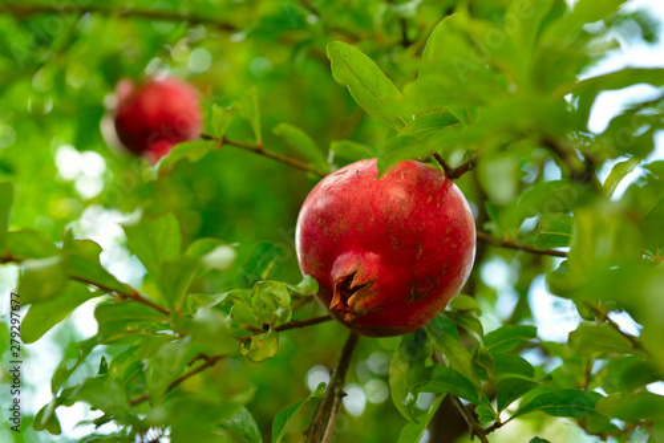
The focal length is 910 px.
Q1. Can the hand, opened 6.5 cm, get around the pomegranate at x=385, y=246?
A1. no

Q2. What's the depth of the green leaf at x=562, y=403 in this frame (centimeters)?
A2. 47.1 cm

